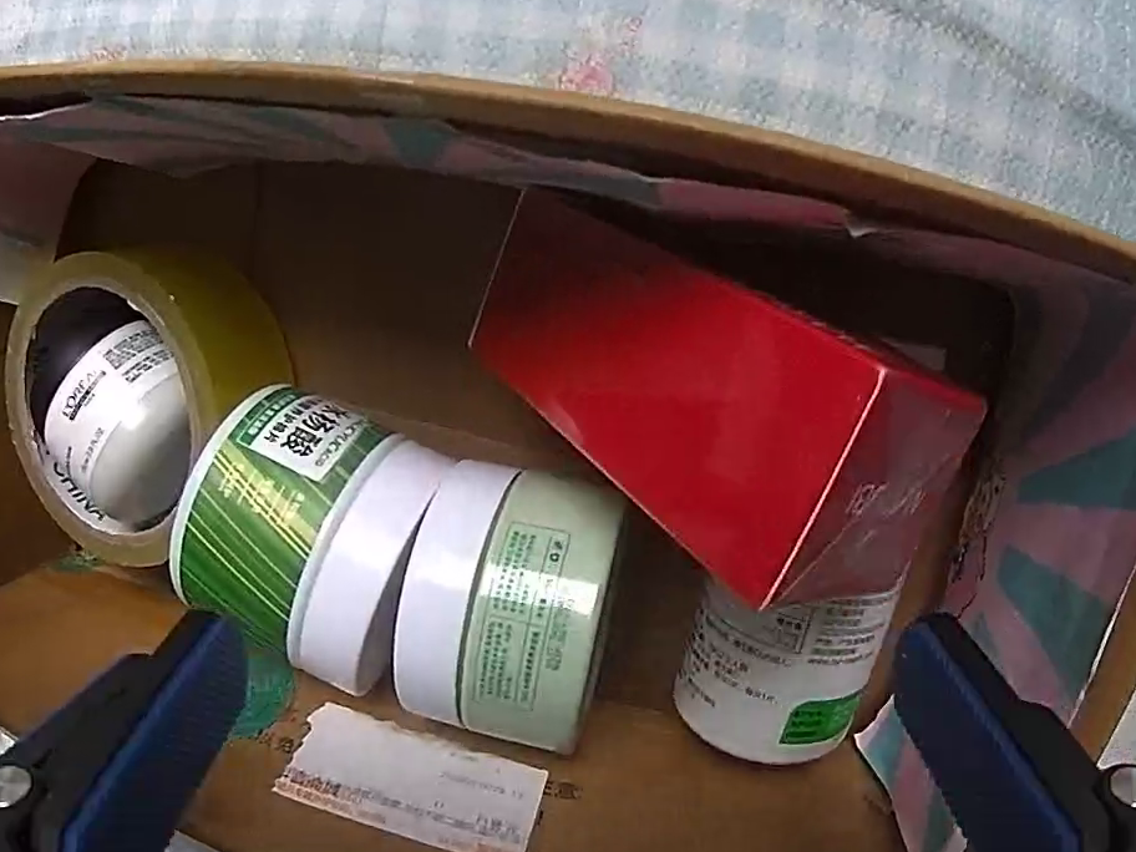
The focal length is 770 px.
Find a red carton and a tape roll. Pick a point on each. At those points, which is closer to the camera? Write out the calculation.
Red carton: pixel (795, 455), depth ≈ 11.6 cm
Tape roll: pixel (227, 343), depth ≈ 19.0 cm
Comparison: 11.6 < 19.0
Closer: red carton
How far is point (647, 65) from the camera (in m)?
0.179
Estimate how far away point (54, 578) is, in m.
0.223
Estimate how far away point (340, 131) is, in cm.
13.1
